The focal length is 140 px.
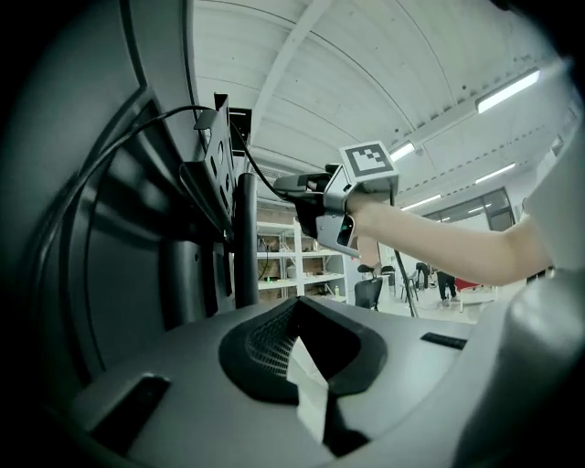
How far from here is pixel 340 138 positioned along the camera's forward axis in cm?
169.0

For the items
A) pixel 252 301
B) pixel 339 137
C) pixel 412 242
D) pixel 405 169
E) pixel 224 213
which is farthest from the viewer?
pixel 405 169

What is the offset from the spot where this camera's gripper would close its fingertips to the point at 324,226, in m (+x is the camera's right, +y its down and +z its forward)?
(0.032, -0.059, 0.070)

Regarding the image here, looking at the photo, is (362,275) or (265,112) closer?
(265,112)

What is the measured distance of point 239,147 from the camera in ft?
1.92

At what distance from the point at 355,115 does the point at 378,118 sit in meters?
0.34

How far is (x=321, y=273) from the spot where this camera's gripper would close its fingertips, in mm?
2891

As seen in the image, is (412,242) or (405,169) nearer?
(412,242)

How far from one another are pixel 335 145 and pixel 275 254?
182.6 cm

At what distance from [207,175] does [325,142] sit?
2127 millimetres

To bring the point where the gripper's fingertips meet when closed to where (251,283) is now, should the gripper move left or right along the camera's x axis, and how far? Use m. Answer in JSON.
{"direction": "left", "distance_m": 0.096}

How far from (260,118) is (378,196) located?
1.61m

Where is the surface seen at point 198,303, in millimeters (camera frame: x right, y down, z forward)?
(-150, 115, 180)

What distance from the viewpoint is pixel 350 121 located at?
55.34 inches

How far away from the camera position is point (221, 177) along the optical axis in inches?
6.56

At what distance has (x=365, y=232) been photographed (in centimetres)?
17.9

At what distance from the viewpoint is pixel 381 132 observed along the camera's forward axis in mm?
1505

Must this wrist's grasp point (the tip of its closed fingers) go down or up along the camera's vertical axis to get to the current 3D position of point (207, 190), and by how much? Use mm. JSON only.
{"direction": "up", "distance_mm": 96}

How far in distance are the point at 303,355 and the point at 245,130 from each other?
2.10m

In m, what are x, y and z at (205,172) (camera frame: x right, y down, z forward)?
(-0.079, -0.052, 0.106)

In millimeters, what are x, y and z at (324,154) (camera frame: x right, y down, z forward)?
(481, -1212, 2026)

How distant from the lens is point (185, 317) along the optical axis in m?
0.14

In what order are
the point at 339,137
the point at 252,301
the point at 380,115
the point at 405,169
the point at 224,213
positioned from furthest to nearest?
1. the point at 405,169
2. the point at 339,137
3. the point at 380,115
4. the point at 252,301
5. the point at 224,213

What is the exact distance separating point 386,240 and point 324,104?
1785mm

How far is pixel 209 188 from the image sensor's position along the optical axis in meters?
0.13

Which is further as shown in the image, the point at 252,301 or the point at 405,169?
the point at 405,169

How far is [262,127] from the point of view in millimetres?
1490
